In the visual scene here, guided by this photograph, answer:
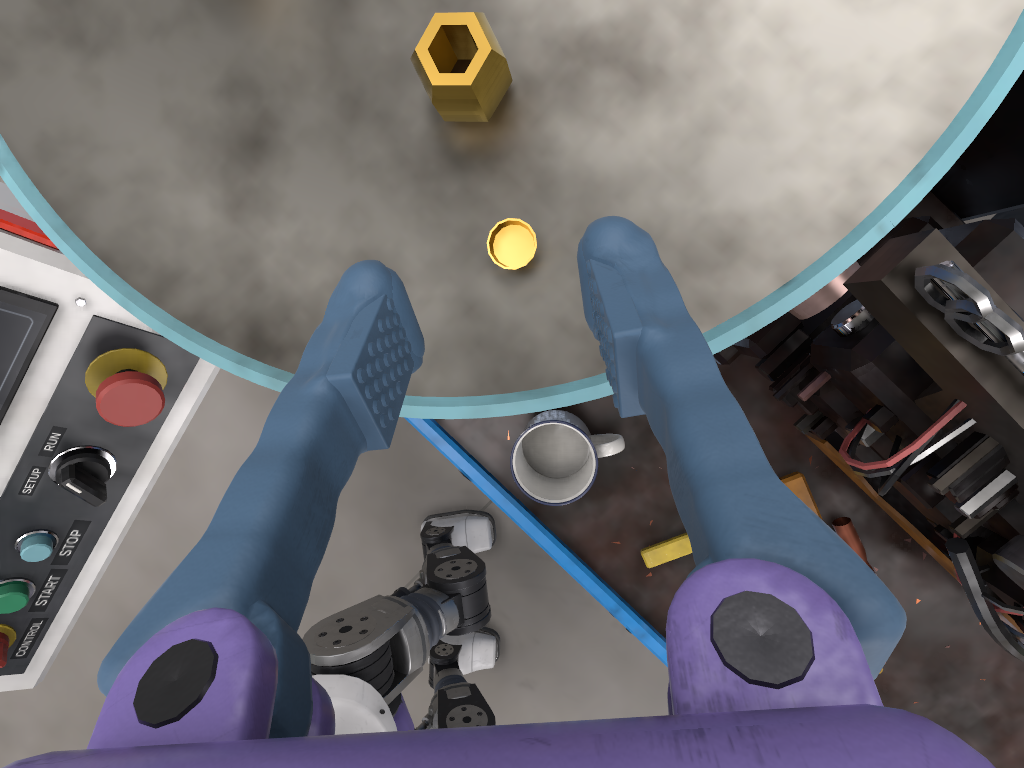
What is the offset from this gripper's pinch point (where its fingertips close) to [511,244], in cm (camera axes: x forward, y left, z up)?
(5.7, -0.4, 2.7)

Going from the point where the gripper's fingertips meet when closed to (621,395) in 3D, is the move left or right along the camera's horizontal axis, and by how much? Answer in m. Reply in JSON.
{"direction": "right", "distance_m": 0.025}

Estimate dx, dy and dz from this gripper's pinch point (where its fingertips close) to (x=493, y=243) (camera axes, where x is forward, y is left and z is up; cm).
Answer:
(5.8, 0.3, 2.8)

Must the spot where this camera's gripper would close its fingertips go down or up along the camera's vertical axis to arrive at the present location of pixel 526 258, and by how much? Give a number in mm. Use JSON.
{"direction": "up", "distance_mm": 22}

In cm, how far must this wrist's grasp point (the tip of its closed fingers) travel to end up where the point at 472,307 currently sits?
6.1

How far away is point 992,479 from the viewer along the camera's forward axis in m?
0.309

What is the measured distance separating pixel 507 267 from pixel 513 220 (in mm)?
16

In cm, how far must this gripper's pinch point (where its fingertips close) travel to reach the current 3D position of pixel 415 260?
7.4

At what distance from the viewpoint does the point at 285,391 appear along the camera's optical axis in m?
0.105

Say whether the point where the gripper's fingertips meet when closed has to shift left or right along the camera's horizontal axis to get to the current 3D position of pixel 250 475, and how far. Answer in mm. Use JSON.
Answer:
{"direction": "left", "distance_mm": 39}

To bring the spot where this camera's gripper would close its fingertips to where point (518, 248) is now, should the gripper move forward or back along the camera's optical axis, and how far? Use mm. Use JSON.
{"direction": "forward", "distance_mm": 57}

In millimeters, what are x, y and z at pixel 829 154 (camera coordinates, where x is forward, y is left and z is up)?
(170, -99, 72)

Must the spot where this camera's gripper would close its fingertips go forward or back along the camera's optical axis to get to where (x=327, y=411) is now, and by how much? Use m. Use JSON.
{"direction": "back", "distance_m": 0.033}

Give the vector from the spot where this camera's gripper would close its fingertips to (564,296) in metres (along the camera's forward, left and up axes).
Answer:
(0.055, -0.022, 0.009)

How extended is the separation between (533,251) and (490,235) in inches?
0.62

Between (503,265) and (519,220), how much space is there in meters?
0.016

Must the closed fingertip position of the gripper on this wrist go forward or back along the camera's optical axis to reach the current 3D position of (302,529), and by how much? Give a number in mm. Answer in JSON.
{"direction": "back", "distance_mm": 45}

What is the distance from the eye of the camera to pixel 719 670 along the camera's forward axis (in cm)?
5.2

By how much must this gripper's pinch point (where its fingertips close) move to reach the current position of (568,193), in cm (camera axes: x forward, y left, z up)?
(5.3, -2.3, 4.4)

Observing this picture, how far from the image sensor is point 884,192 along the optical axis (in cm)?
16.2
